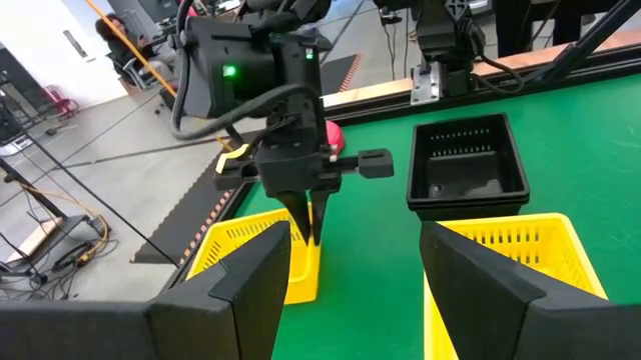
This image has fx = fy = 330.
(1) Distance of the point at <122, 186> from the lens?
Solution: 3.136 m.
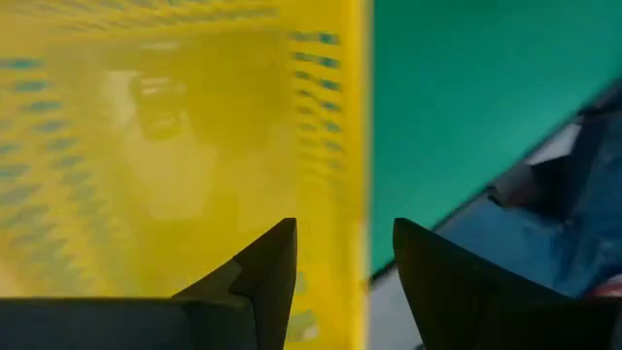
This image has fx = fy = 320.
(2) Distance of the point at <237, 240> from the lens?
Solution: 0.179 m.
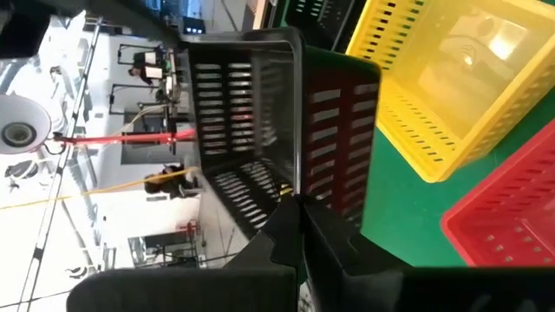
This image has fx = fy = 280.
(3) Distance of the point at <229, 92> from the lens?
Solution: 0.202 m.
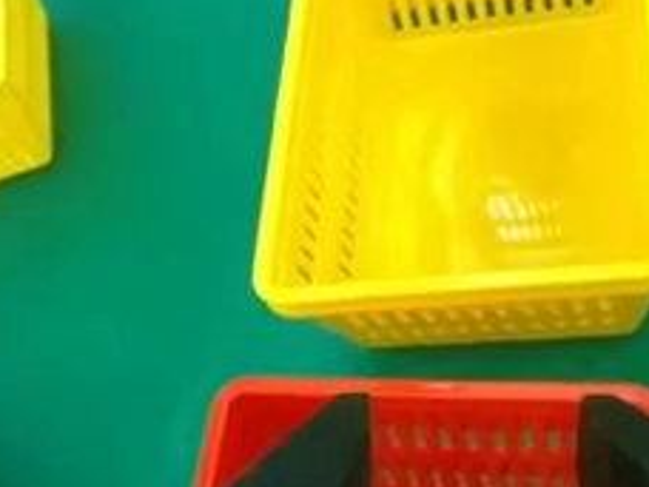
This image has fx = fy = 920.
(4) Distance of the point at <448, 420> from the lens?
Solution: 0.240 m.
